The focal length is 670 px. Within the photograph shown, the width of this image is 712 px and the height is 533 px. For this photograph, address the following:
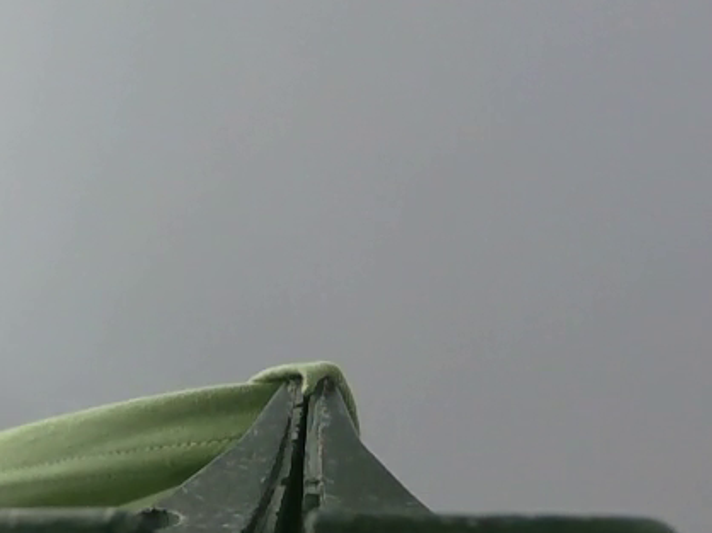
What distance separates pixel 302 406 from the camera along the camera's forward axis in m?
0.127

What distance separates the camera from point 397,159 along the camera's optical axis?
511 millimetres

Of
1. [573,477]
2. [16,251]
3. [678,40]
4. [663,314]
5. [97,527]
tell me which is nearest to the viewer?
[97,527]

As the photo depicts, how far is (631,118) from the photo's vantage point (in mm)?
460

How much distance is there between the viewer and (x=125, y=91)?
0.566 m

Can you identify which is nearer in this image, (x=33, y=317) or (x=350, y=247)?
(x=350, y=247)

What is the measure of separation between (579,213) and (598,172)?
30 mm

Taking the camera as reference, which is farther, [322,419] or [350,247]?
[350,247]

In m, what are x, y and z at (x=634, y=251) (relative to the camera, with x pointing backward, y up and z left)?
(-0.474, 0.010, -0.194)

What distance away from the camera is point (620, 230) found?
1.556ft

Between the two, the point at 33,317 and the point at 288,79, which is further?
the point at 33,317

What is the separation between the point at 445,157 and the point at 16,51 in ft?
1.282

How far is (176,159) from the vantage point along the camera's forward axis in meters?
0.565

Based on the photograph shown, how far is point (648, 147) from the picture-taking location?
0.460 metres

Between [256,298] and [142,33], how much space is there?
23.5cm

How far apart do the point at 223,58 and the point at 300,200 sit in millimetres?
125

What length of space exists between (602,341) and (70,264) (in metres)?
0.470

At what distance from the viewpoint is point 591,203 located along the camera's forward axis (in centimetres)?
47.7

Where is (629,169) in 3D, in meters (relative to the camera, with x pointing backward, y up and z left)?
(-0.466, 0.065, -0.186)

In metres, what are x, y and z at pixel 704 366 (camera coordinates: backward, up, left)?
(-0.473, -0.071, -0.245)

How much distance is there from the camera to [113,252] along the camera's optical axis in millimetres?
605

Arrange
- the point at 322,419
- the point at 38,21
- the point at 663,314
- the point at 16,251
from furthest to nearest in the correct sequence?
1. the point at 16,251
2. the point at 38,21
3. the point at 663,314
4. the point at 322,419

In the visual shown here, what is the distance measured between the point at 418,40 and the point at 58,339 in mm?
439
